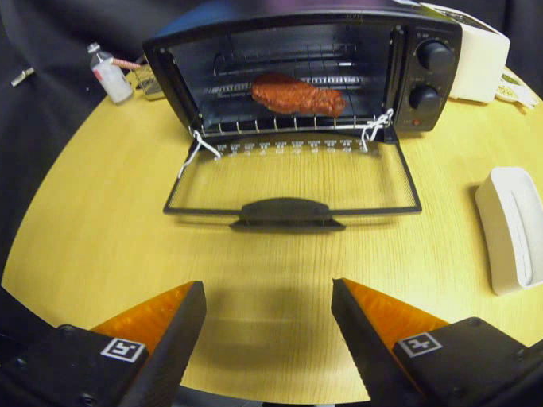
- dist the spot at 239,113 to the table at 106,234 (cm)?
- 28.3 cm.
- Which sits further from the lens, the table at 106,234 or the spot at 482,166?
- The table at 106,234.
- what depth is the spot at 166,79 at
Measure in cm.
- 24.5 cm.
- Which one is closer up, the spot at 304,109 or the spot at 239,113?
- The spot at 304,109.
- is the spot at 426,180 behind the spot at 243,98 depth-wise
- No.
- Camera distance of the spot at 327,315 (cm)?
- 22.5 cm.
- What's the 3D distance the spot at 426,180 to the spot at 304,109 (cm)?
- 17.5 cm.
